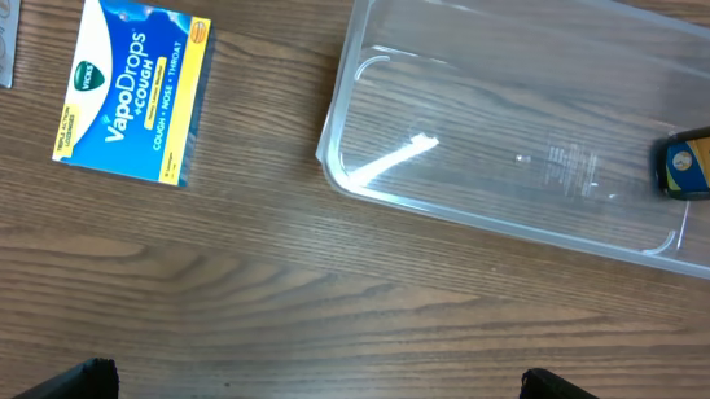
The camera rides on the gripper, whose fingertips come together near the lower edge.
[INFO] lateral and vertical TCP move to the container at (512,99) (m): right by 0.15, then up by 0.02
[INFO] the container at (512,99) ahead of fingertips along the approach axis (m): 0.27
